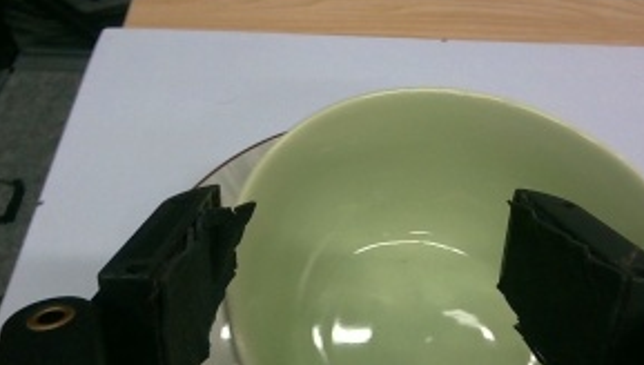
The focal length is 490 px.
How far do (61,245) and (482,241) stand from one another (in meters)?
0.16

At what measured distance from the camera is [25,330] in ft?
0.20

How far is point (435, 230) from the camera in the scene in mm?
175

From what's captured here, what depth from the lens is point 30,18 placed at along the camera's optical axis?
116.9cm

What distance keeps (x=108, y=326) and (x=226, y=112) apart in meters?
0.19

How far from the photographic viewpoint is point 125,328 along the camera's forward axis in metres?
0.07

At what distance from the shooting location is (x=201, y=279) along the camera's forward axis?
0.09 meters

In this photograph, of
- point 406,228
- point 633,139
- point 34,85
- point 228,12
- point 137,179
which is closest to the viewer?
point 406,228

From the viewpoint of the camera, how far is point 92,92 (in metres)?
0.25

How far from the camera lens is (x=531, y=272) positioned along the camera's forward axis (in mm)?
90

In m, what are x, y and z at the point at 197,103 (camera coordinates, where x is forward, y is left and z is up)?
(0.247, 0.063, 0.040)

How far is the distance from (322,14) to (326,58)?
76mm

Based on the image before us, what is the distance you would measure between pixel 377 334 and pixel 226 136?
120 millimetres

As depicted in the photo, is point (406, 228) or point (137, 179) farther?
point (137, 179)

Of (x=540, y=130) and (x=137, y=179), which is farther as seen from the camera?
(x=137, y=179)

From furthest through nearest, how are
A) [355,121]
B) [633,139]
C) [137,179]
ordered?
[633,139], [137,179], [355,121]

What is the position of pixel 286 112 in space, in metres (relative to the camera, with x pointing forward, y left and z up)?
(0.248, 0.018, 0.035)

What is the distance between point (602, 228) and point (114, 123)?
0.21 meters

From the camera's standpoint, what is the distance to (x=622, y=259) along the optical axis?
0.236 ft

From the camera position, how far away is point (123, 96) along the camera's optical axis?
246 mm

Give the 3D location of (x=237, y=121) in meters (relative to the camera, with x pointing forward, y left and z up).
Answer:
(0.241, 0.042, 0.030)

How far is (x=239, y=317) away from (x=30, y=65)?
52.78 inches

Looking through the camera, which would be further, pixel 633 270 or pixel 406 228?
pixel 406 228
